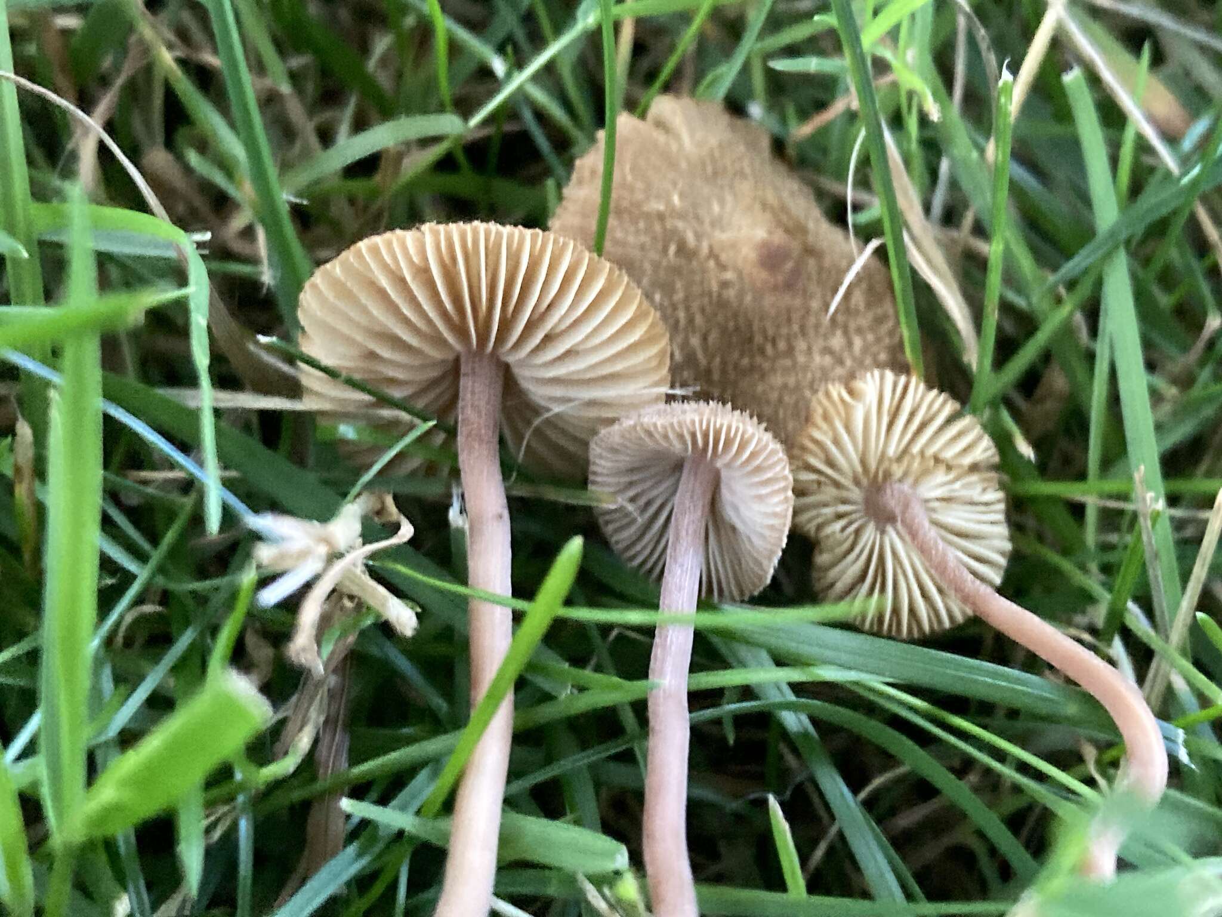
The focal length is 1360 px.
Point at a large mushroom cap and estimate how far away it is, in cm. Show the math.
Pixel: (485, 311)
Edges: (302, 299), (669, 362)
Apparent size = √((669 - 302)² + (362 - 299)²) = 372 px
Actual size ≈ 3.0 cm
Depth = focal length · actual size / apparent size = 1360 · 3.0 / 372 = 11.0 cm
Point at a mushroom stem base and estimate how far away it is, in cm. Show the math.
Pixel: (1049, 652)
Edges: (895, 483), (1155, 802)
Apparent size = √((1155 - 895)² + (802 - 483)²) = 412 px
Actual size ≈ 3.3 cm
Depth = focal length · actual size / apparent size = 1360 · 3.3 / 412 = 10.9 cm
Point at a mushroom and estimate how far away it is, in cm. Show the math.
Pixel: (940, 547)
Edges: (819, 393), (1153, 803)
Apparent size = √((1153 - 819)² + (803 - 393)²) = 529 px
Actual size ≈ 4.6 cm
Depth = focal length · actual size / apparent size = 1360 · 4.6 / 529 = 11.8 cm
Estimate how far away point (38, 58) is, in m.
0.125
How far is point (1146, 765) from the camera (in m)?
0.103
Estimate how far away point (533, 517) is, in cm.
12.6
